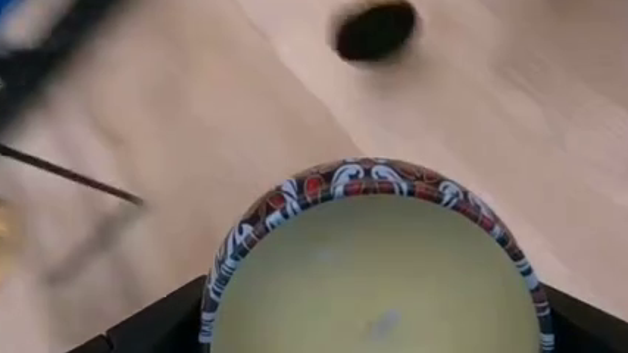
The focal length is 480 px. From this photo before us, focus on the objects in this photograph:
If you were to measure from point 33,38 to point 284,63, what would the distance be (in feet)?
1.151

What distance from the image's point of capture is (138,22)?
0.548 metres

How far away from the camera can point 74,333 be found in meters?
0.451

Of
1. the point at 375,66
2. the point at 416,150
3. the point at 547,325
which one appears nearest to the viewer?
the point at 547,325

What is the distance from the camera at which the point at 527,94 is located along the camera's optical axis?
0.336 meters

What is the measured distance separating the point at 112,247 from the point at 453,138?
335mm

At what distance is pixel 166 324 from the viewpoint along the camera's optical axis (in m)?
0.077

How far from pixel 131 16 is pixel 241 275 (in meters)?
0.551

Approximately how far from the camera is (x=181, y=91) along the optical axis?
0.485 m

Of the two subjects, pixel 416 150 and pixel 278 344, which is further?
pixel 416 150

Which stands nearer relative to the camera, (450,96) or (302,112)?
(450,96)

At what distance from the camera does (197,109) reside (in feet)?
1.537

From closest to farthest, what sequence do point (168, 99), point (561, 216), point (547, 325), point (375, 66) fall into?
point (547, 325)
point (561, 216)
point (375, 66)
point (168, 99)

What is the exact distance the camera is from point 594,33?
329 mm

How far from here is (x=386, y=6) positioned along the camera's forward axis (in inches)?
13.45

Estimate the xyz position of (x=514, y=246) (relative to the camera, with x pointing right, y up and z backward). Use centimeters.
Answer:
(3.3, -1.2, -7.9)

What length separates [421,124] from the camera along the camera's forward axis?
1.193ft

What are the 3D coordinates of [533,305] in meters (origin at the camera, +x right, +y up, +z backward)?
(0.038, -0.022, -0.080)

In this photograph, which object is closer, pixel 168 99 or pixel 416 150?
pixel 416 150

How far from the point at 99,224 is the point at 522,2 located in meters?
0.430

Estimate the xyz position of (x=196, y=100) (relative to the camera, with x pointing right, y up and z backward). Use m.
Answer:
(-0.116, 0.073, -0.472)

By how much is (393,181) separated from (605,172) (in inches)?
11.06

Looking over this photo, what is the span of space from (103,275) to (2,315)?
0.156 m
